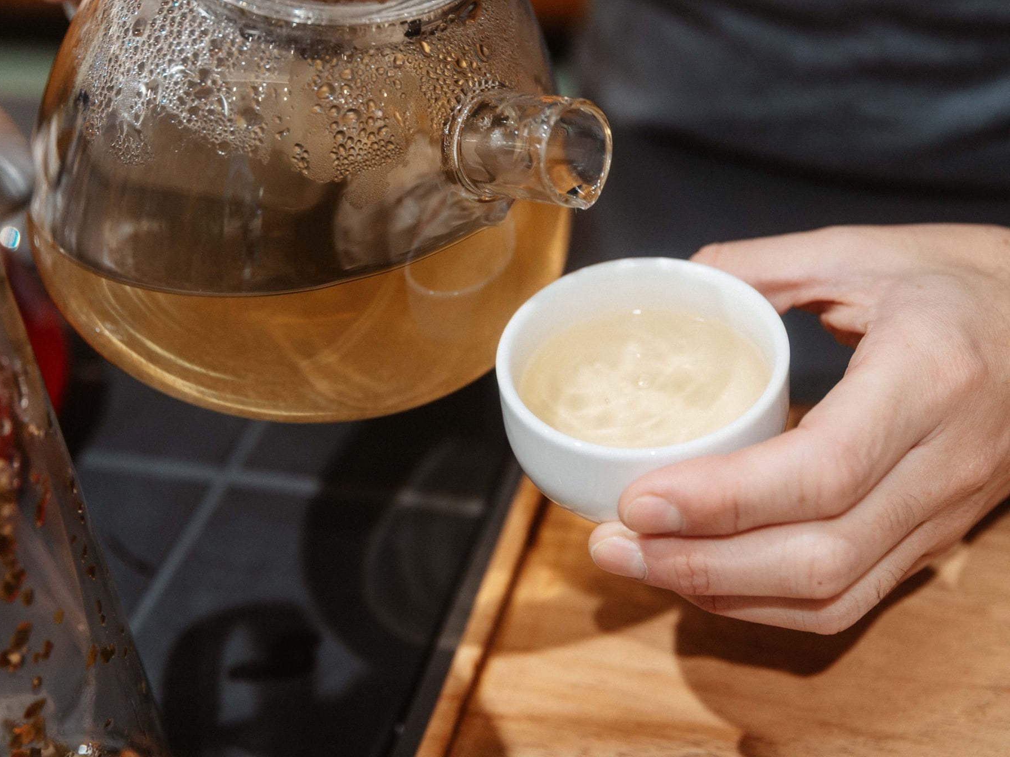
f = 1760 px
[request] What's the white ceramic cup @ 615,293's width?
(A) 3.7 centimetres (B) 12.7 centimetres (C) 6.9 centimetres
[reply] C
